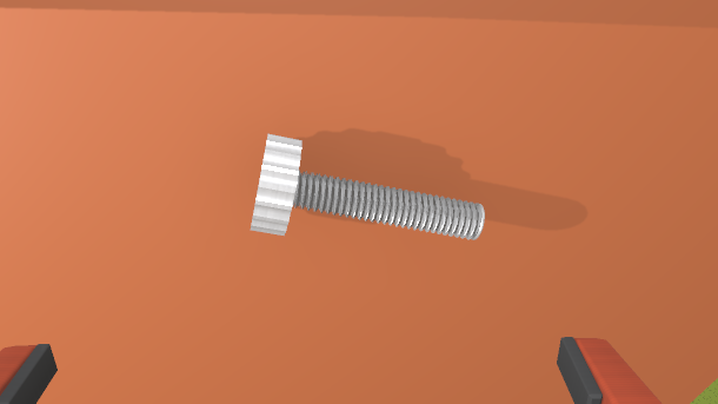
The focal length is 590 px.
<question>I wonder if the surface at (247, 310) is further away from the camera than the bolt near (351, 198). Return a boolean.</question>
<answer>true</answer>
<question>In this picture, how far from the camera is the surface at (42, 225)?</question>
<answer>9.7 inches</answer>
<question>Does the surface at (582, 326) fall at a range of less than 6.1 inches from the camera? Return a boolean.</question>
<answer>false</answer>
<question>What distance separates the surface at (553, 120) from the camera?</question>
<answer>10.1 inches</answer>
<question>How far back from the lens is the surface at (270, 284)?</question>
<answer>10.4 inches</answer>
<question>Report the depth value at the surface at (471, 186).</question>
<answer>10.3 inches</answer>
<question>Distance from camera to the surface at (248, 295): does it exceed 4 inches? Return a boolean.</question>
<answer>true</answer>
